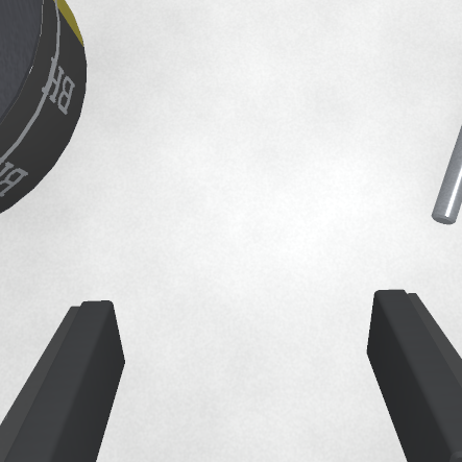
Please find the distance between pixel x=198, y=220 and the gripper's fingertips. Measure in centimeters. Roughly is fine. 3
